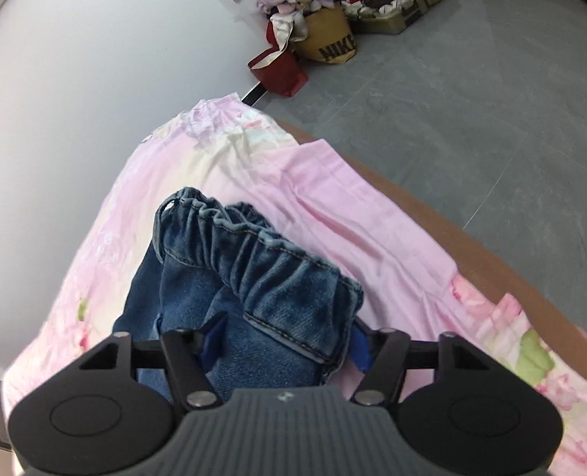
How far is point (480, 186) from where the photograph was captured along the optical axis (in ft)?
2.490

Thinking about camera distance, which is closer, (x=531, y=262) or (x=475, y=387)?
(x=475, y=387)

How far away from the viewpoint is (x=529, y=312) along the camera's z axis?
0.472ft

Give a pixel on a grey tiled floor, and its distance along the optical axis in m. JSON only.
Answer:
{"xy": [461, 106], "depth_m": 0.906}

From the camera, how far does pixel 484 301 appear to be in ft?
0.521

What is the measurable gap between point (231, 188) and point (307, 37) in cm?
157.8

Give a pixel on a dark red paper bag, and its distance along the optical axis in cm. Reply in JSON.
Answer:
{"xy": [283, 69], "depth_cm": 150.0}

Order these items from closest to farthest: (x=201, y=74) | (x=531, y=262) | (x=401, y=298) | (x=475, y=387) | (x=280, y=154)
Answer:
(x=475, y=387)
(x=401, y=298)
(x=280, y=154)
(x=531, y=262)
(x=201, y=74)

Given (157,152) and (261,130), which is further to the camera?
(157,152)

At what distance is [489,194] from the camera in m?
0.733

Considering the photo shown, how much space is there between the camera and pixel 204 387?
6.0 cm

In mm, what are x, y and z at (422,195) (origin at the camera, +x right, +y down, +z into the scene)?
(424, -144, 868)

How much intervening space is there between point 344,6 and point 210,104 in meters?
1.574

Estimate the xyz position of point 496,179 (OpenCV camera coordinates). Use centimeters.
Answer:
(65.0, -19.5, 73.4)

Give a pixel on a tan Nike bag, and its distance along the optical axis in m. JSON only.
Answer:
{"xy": [328, 34], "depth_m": 1.334}

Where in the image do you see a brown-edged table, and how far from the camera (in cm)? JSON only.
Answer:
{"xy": [492, 266], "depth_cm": 17.9}

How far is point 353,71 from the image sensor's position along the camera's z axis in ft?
4.459

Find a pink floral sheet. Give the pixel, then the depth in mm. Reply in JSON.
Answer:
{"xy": [328, 182], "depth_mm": 276}

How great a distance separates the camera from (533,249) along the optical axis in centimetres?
59.6

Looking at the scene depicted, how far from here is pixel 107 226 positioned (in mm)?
501

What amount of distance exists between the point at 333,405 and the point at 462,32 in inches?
71.21

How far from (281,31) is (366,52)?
1.669 feet

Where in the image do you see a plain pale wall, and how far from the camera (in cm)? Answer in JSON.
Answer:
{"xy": [99, 87], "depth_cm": 117.0}
